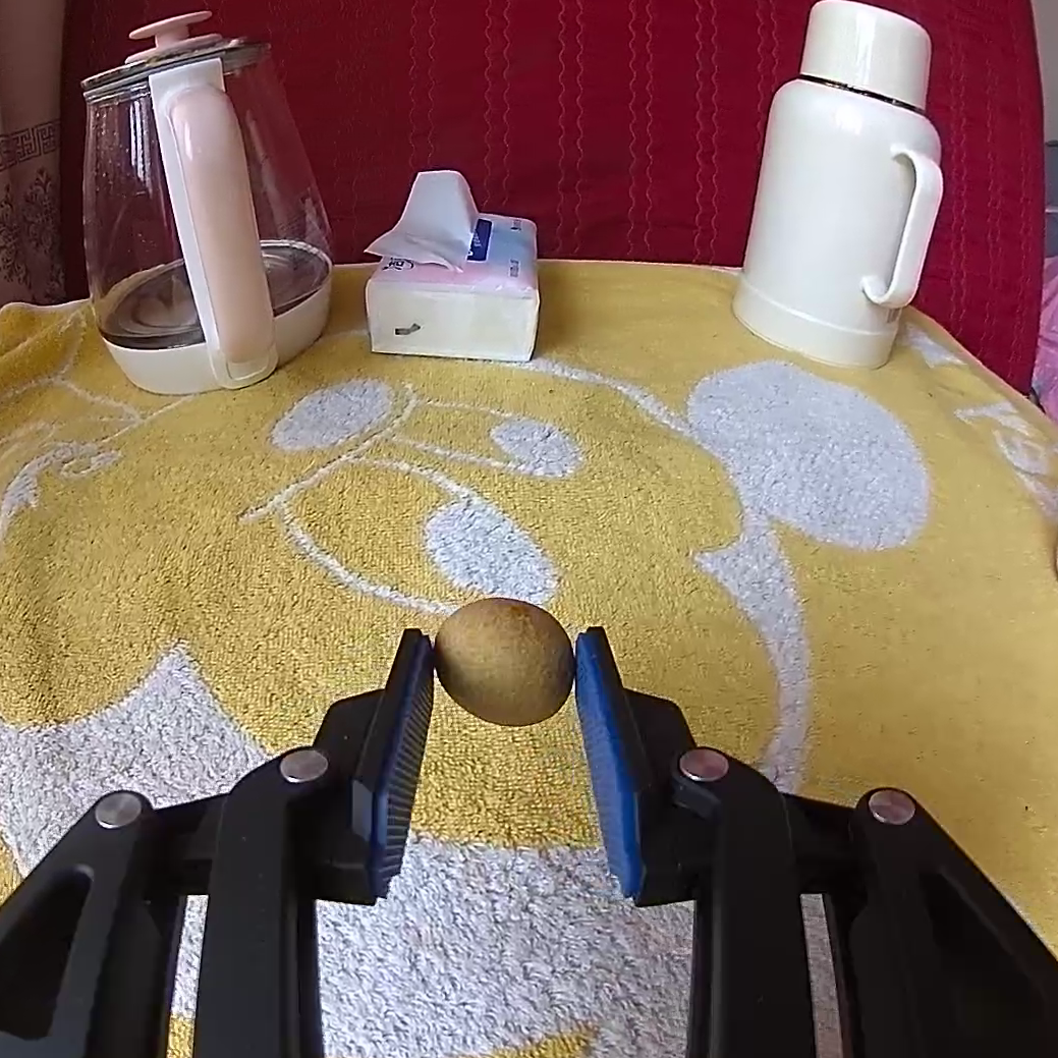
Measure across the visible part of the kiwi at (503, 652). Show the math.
Physical size: about 2.7 cm
Opposite edges: (498, 597), (511, 727)
Size in pixels = sqrt((511 - 498)^2 + (727 - 597)^2) = 131 px
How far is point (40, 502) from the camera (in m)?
0.221
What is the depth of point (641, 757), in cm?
8.0
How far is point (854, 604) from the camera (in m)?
0.208
